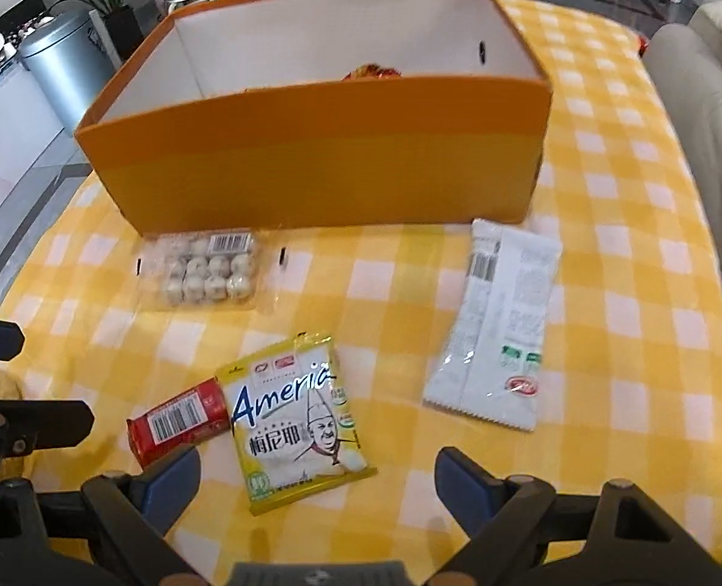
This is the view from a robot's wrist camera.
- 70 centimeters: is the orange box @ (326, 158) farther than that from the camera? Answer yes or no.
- no
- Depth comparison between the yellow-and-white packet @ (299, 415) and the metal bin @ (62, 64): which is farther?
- the metal bin
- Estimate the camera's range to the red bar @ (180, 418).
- 23.5 centimeters
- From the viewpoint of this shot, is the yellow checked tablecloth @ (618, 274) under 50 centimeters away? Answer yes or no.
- yes
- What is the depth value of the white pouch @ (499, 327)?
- 25.5 centimeters
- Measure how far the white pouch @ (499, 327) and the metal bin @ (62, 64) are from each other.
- 143.0 centimeters
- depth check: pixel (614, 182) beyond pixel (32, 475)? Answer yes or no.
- yes
